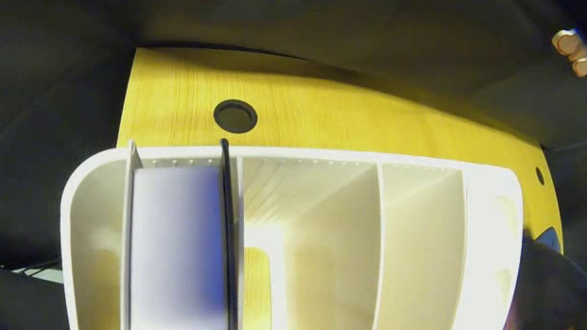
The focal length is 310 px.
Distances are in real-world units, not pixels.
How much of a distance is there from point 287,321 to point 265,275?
2.58 inches

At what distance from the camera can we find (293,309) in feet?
0.934

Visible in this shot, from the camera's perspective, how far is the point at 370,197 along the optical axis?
0.584ft

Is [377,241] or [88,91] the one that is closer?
[377,241]

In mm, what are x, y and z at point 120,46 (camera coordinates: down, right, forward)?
(-194, -211, 335)

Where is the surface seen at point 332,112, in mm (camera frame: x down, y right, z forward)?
(-85, 59, 434)

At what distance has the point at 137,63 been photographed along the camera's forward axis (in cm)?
37.3

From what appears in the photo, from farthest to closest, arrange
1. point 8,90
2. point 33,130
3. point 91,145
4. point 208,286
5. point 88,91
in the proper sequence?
1. point 91,145
2. point 88,91
3. point 33,130
4. point 8,90
5. point 208,286

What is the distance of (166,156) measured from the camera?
13.5cm

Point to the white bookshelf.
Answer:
[411, 275]

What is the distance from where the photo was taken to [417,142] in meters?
0.480

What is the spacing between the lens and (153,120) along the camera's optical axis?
0.346 meters

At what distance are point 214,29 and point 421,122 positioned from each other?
37.2 cm

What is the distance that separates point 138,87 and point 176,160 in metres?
0.290

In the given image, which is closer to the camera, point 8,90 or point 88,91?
point 8,90

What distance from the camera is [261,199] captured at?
22.3 cm

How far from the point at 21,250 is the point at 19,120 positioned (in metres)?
0.319

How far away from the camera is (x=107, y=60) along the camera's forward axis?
333mm

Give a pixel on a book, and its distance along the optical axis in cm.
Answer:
(177, 314), 8.8 cm
